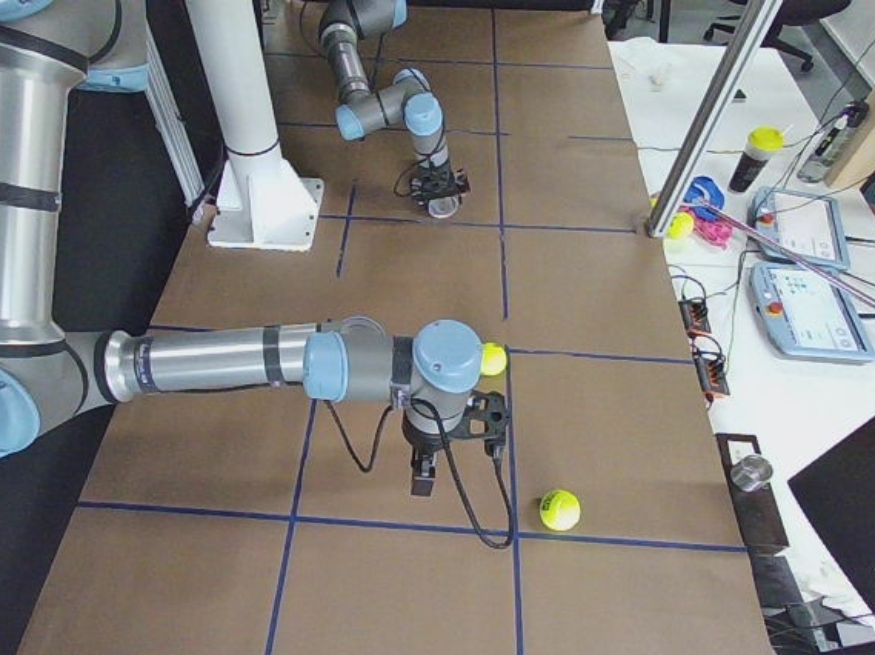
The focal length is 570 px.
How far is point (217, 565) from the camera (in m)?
0.98
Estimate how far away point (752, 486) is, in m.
1.08
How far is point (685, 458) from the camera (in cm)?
108.6
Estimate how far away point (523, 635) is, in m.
0.91
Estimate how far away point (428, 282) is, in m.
1.35
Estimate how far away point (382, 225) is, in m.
1.46
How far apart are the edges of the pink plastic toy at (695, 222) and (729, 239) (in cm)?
10.3
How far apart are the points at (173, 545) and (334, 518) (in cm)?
28.3
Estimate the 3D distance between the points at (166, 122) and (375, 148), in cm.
59.9
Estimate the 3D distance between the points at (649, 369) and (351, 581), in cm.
75.2
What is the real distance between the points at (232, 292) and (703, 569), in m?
1.11
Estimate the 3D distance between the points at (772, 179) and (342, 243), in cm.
134.7
